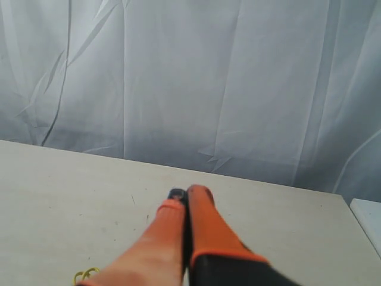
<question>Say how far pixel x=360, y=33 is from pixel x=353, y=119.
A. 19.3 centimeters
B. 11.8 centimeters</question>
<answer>A</answer>
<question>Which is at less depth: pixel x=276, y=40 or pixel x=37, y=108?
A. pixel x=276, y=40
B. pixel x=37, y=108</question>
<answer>A</answer>
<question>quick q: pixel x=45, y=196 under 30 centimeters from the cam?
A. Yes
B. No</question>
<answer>B</answer>
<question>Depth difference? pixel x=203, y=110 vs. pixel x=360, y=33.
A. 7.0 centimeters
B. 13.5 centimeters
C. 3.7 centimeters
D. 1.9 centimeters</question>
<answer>B</answer>
